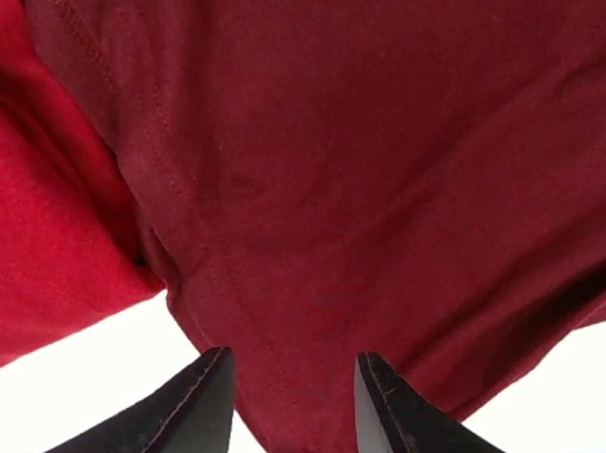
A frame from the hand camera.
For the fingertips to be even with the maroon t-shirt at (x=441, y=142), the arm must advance 8.4 cm.
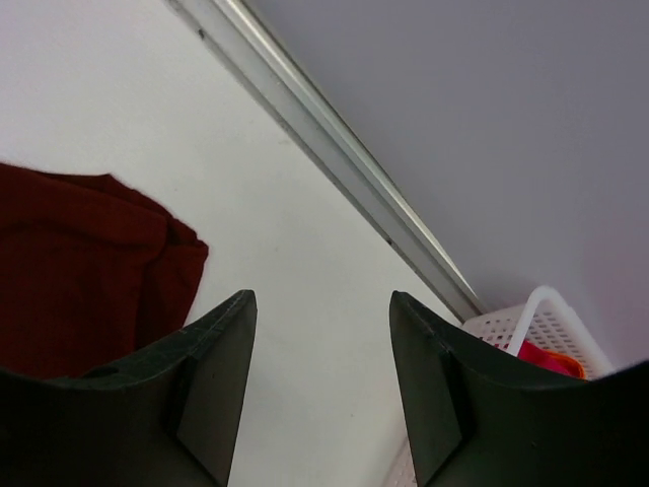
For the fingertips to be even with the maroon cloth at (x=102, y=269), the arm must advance 8.5 cm.
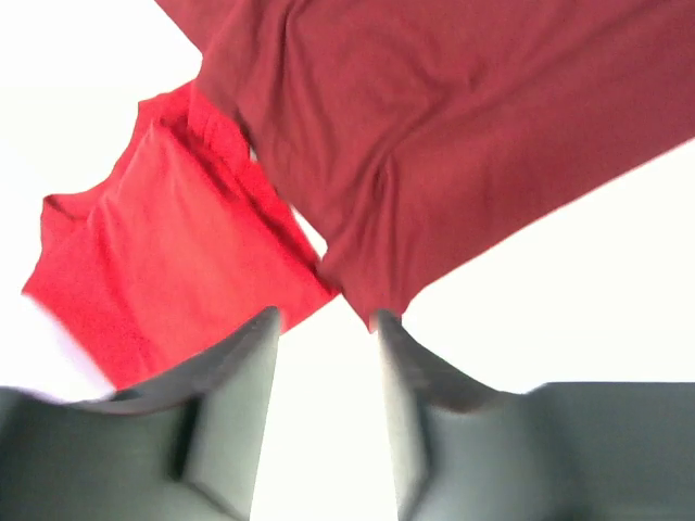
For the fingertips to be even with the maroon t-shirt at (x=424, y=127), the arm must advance 20.5 cm.
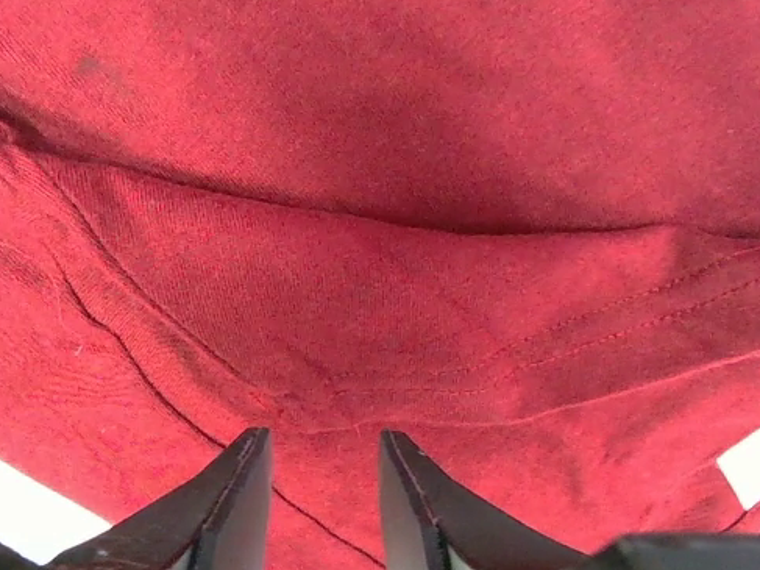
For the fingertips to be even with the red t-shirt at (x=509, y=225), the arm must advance 3.1 cm.
